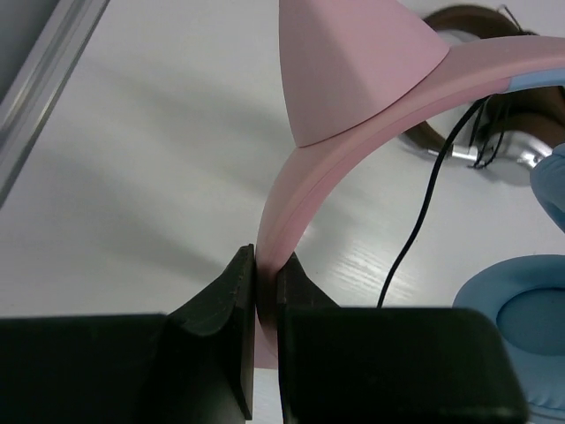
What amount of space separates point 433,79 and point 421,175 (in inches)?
11.65

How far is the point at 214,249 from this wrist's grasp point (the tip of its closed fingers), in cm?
17.9

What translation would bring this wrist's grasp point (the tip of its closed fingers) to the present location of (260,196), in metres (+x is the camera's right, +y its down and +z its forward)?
(-0.017, -0.033, 0.177)

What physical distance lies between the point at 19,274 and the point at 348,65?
1.047 ft

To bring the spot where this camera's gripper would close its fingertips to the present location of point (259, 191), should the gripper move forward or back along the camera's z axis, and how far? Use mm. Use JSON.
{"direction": "forward", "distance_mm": 177}

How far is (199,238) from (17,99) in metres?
0.191

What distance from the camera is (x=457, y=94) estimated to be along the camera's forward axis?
0.277 feet

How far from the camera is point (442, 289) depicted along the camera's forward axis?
0.370 m

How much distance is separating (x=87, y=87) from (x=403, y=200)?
314 mm

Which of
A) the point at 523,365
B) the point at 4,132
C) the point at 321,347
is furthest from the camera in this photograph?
the point at 4,132

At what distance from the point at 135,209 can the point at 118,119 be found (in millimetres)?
79

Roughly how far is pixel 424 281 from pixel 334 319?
0.365 meters

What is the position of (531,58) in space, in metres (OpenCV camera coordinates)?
(0.059, -0.037, 0.083)

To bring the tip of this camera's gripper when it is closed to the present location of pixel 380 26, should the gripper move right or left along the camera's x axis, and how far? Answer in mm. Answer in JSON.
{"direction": "right", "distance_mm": 31}

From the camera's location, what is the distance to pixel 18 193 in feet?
0.927

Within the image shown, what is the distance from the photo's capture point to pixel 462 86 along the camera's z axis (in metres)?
0.084

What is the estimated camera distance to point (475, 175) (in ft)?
1.236

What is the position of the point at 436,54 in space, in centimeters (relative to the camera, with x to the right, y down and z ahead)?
(3.9, -4.1, 8.9)

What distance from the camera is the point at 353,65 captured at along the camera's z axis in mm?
87

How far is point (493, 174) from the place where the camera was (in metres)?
0.381

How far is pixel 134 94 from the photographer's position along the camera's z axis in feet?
0.987

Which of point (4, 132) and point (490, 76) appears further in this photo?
point (4, 132)

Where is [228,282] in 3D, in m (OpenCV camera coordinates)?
(-0.017, 0.021, 0.102)

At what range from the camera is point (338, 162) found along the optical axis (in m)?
0.094

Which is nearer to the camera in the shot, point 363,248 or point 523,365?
point 523,365

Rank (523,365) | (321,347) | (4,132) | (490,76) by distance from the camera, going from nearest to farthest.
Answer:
(321,347) → (490,76) → (523,365) → (4,132)

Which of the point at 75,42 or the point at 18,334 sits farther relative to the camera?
the point at 75,42
